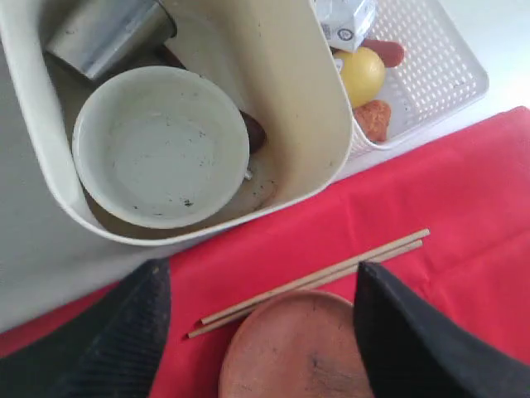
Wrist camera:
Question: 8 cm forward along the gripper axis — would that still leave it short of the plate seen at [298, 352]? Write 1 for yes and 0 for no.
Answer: 1

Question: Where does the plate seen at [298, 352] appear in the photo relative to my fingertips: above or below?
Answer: below

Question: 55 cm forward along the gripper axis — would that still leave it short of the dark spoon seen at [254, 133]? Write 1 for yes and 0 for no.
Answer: 0

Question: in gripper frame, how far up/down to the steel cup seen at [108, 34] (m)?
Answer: 0.066 m up

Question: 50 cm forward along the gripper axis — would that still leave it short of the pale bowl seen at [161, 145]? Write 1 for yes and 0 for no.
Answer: 0

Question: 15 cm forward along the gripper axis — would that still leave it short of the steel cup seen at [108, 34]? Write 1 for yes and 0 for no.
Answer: 1

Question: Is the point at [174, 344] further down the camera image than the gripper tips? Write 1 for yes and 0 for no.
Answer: 1

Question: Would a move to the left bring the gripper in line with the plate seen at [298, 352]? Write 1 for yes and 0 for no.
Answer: 0

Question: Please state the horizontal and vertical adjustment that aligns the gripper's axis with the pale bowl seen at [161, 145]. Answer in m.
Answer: 0.090 m to the left, 0.024 m down

